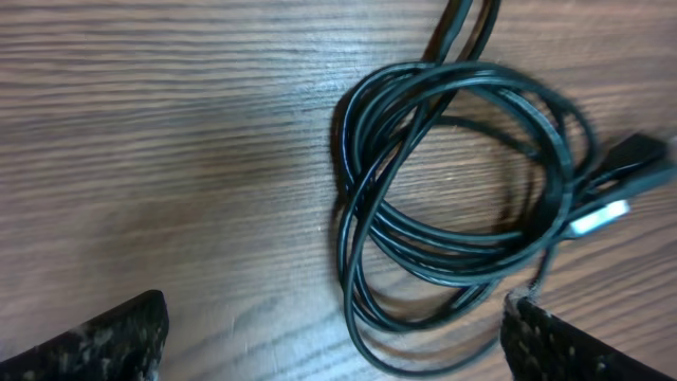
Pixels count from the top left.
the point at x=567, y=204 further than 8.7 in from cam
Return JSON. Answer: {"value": false}
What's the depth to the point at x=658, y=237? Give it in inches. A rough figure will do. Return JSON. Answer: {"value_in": 8}
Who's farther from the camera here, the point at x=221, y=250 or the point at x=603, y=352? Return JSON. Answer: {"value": "point at x=221, y=250"}
